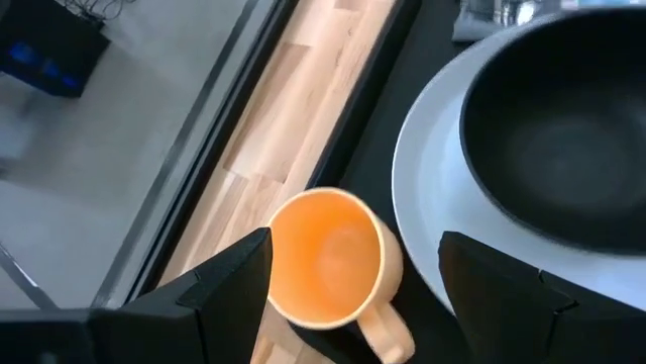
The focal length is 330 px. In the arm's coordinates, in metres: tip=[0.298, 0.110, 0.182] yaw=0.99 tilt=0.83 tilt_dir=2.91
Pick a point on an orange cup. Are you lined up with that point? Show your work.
Orange cup: pixel (328, 257)
Where the gripper would land if lowered vertically: (416, 292)
Offset right in the picture ≈ -0.068 m
Offset up in the picture ≈ 0.029 m
Picture right, in the arm's axes = (cos(yaw), sin(yaw)) = (cos(0.99), sin(0.99)) = (0.549, 0.836)
Picture up, in the arm's axes = (-sin(yaw), cos(yaw)) = (-0.836, 0.549)
Move = offset right × picture right + offset up × picture up = -0.068 × (0.549, 0.836) + 0.029 × (-0.836, 0.549) = (-0.062, -0.041) m
Target = tip + move = (0.298, 0.110) + (-0.062, -0.041) = (0.236, 0.069) m
Length of the move = √((-0.062)² + (-0.041)²) = 0.074 m
Lined up (within 0.02 m)? 0.074 ≥ 0.02, so no
